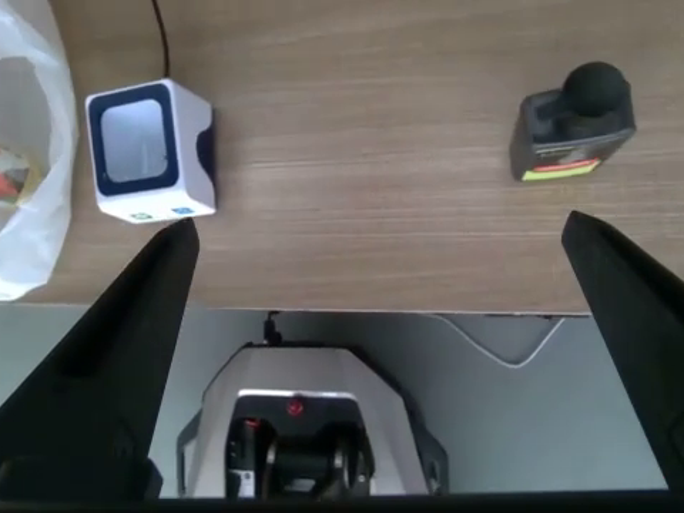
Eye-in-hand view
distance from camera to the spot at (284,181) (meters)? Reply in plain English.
Roughly 0.38 m from the viewpoint.
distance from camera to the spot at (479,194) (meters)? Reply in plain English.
Roughly 0.34 m from the viewpoint.
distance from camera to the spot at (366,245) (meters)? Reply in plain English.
Roughly 0.35 m from the viewpoint.
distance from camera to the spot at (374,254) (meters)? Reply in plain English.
Roughly 0.35 m from the viewpoint.
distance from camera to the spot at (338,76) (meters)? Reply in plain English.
Roughly 0.38 m from the viewpoint.
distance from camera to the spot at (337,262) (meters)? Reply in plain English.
Roughly 0.36 m from the viewpoint.
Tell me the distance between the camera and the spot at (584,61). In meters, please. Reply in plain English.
Somewhere near 0.33 m.
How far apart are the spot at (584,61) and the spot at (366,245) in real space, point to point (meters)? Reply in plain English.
roughly 0.20 m
